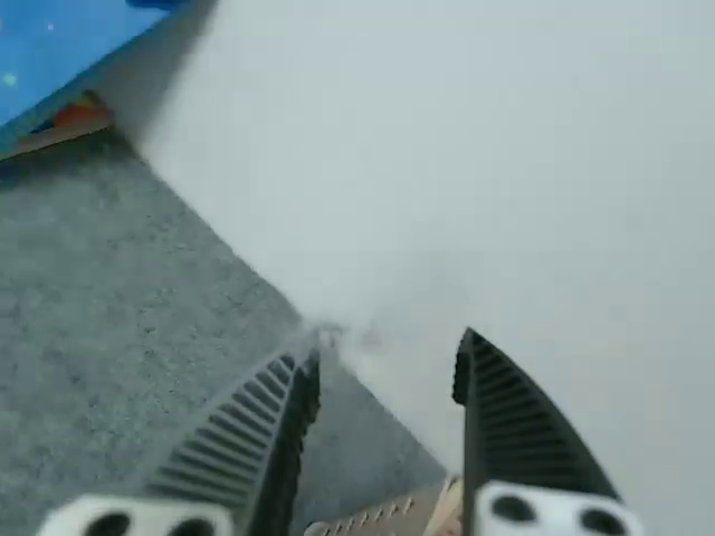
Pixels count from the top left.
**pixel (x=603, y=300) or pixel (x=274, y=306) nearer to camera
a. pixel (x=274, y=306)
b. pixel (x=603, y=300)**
b. pixel (x=603, y=300)

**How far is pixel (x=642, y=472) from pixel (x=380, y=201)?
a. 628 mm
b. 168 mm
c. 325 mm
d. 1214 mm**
c. 325 mm

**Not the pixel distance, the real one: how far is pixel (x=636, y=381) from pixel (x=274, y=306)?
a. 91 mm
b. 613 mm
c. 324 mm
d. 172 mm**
c. 324 mm

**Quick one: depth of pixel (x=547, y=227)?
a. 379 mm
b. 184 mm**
a. 379 mm

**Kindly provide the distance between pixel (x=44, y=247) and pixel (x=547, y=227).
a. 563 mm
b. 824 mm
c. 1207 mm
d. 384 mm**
d. 384 mm

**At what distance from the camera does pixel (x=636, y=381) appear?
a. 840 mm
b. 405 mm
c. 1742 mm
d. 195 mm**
b. 405 mm

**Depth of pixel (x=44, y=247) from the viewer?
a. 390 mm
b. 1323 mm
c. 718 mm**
a. 390 mm

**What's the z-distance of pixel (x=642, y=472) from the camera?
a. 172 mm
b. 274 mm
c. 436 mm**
c. 436 mm

